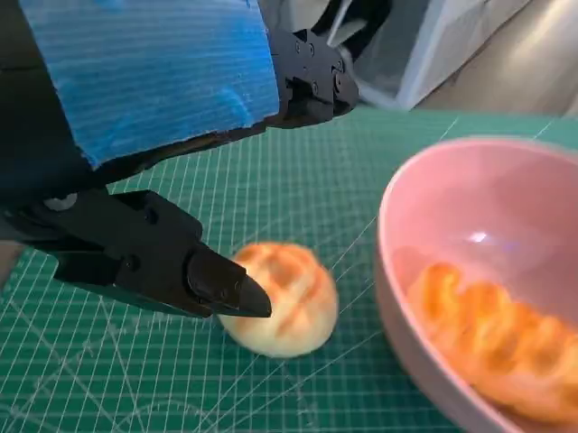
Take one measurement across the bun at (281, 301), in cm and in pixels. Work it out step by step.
Real span: about 6.9 cm
Edges: (267, 355), (296, 244)
Span in the image = sqrt((296 - 267)^2 + (355 - 244)^2) = 115 px
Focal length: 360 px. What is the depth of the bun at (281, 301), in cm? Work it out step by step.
Depth = focal length * real span / span in the image = 360 * 6.9 / 115 = 21.6 cm
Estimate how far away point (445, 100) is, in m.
1.504
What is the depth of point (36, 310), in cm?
23.4
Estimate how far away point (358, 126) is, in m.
0.392
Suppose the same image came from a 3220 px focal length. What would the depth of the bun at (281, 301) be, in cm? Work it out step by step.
Depth = focal length * real span / span in the image = 3220 * 6.9 / 115 = 193.2 cm
